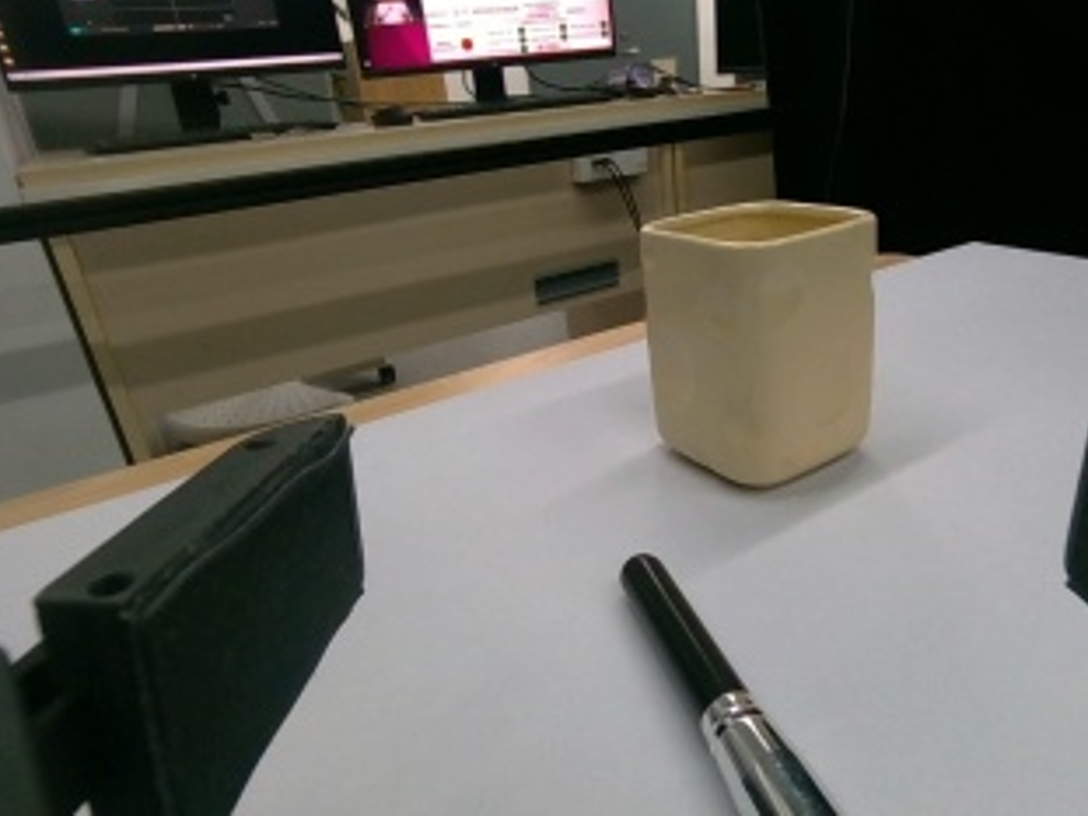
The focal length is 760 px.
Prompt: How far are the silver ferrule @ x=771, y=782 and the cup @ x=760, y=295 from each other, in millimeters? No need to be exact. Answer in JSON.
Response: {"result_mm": 176}

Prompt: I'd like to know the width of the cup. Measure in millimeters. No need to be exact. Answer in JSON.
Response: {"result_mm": 99}

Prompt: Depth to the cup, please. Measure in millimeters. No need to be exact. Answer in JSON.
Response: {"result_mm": 295}

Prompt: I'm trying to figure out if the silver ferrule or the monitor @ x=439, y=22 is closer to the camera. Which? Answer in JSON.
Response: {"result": "silver ferrule"}

